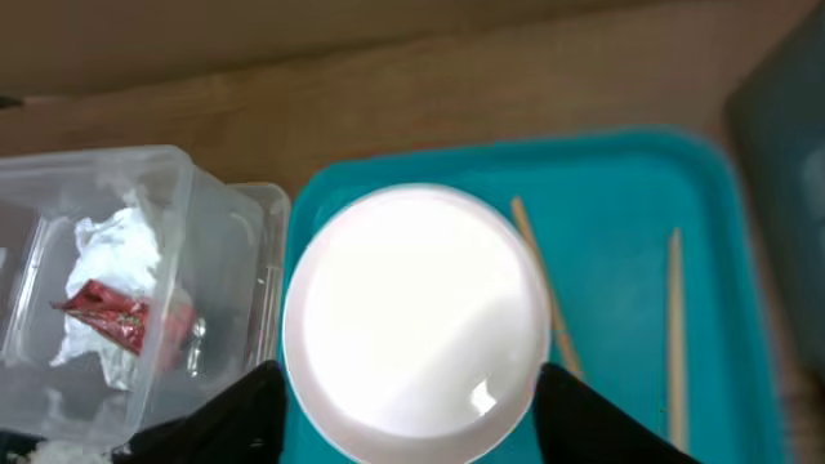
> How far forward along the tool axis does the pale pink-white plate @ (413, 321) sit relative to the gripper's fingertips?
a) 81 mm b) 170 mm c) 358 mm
b
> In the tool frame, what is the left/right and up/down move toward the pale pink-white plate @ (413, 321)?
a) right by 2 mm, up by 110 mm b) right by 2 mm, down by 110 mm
b
